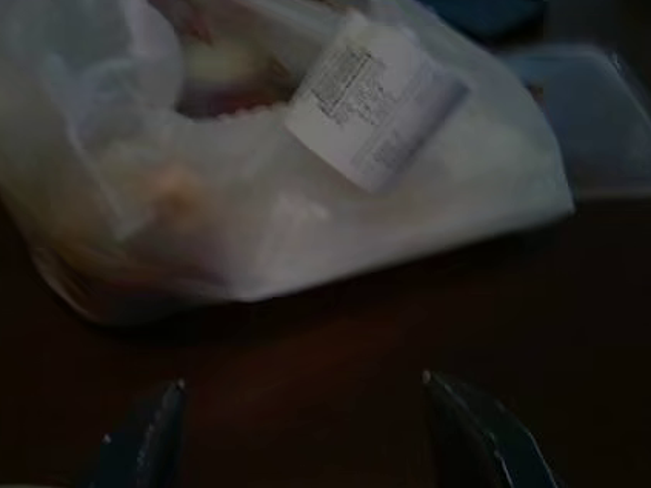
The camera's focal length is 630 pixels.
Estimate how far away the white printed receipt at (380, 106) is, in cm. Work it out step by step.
Physical span ≈ 5.6 cm
Endpoints: (319, 57), (425, 142)
Apparent span = √((425 − 319)² + (142 − 57)²) = 136 px
Depth = focal length × physical span / apparent span = 630 × 5.6 / 136 = 25.9 cm
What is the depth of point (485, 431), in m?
0.085
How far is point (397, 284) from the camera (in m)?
0.302
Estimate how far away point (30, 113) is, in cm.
25.1
